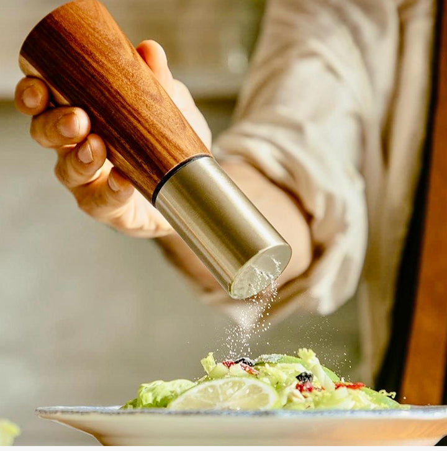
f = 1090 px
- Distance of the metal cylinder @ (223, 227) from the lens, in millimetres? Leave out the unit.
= 568
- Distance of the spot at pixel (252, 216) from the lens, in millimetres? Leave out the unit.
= 571
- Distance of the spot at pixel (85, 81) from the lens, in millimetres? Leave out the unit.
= 615
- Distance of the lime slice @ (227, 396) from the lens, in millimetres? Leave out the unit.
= 567
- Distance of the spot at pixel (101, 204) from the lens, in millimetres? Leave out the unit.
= 831
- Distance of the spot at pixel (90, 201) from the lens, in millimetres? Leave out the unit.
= 845
